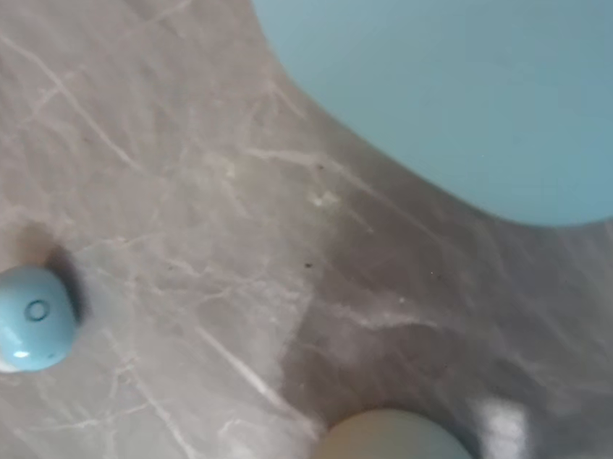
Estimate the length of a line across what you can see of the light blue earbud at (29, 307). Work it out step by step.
True span ≈ 2.1 cm
Edge pixels: (29, 266), (29, 370)
Apparent span = 370 - 266 = 104 px
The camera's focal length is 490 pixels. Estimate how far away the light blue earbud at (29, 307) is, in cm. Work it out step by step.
Depth = focal length × true span / apparent span = 490 × 2.1 / 104 = 9.9 cm
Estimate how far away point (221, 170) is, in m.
0.094
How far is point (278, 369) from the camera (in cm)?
10.7
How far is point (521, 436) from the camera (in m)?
0.100
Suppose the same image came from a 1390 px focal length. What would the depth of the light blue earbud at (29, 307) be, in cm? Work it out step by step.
Depth = focal length × true span / apparent span = 1390 × 2.1 / 104 = 28.1 cm
